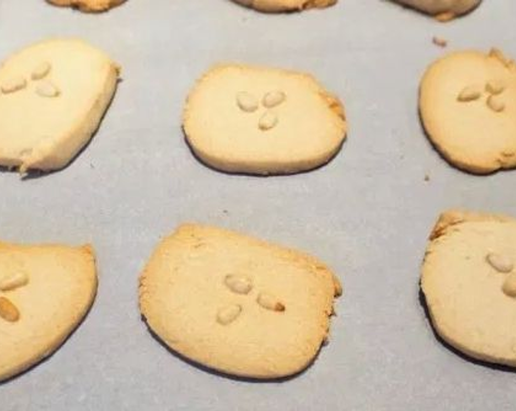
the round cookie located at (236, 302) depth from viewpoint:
0.390 metres
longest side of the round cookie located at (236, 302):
0.063 metres
